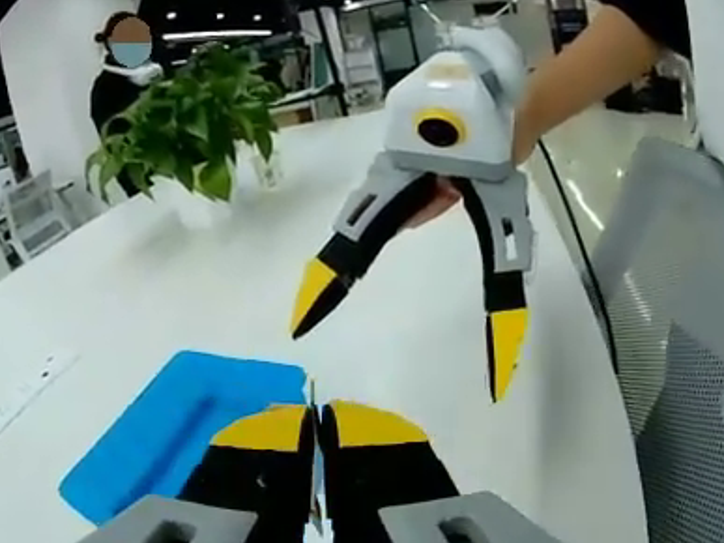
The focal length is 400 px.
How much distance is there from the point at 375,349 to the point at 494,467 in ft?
0.53

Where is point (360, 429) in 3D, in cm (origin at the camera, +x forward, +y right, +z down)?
(9.5, 0.0, 4.0)

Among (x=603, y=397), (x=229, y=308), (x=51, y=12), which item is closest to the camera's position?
(x=603, y=397)

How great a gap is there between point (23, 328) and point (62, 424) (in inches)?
12.40

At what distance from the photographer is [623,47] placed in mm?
233

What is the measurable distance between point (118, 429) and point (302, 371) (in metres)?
0.14

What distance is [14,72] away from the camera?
85.36 inches

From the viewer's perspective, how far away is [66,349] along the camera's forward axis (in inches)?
16.12

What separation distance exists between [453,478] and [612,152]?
3.95m

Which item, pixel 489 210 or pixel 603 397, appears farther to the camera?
pixel 603 397

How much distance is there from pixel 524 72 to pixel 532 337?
223mm

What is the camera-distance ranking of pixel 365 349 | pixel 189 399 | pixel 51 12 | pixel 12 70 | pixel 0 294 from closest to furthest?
1. pixel 189 399
2. pixel 365 349
3. pixel 0 294
4. pixel 51 12
5. pixel 12 70

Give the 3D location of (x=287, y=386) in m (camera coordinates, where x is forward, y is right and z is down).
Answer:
(0.277, -0.053, 0.085)

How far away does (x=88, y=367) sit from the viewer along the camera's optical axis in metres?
0.37

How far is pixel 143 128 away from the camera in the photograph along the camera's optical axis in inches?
22.79

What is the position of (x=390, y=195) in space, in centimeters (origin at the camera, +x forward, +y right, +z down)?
(24.6, 1.8, -4.7)

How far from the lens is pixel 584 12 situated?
163.49 inches

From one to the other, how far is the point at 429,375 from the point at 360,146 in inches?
35.15

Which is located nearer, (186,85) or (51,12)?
(186,85)

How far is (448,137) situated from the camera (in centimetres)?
20.0

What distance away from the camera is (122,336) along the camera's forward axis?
0.43m

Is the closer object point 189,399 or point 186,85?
point 189,399

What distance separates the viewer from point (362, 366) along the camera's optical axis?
33.9 centimetres
